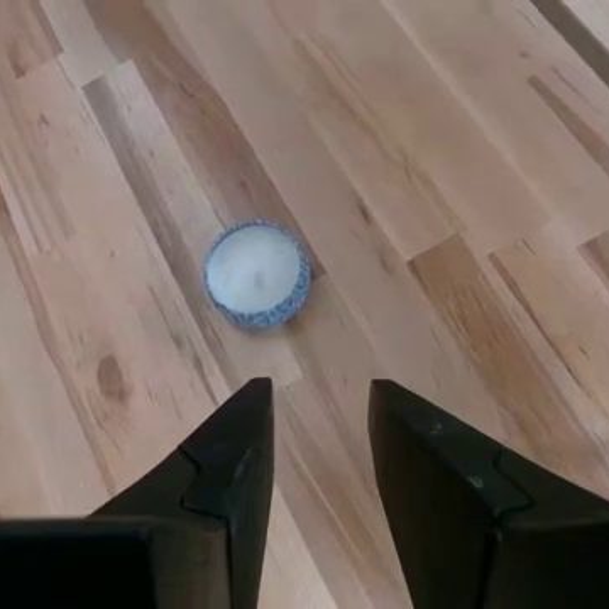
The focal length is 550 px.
From the wrist camera view, how far is the blue candle at pixel column 259, row 274 from the fingertips? Measure in centimeters. Leave out the unit.
21.9
